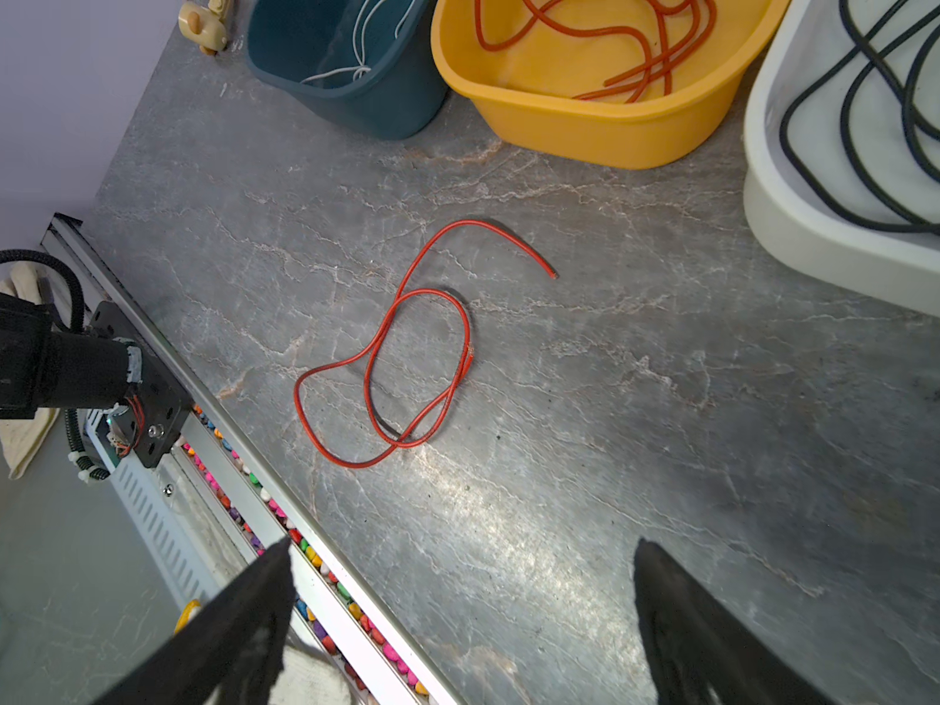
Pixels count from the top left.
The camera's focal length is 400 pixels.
Would the tool's pointing direction hit within 0.05 metres of the yellow tub near column 661, row 126? Yes or no?

no

Is the white rectangular plastic tub near column 900, row 270 sitting left or right of the fingertips?

right

How far above or below the gripper's pointing line is the white rectangular plastic tub near column 900, row 270 in the wrist camera image?

up 0.048 metres

How far away from the viewer does the yellow tub near column 661, row 126 sit?

0.174 metres

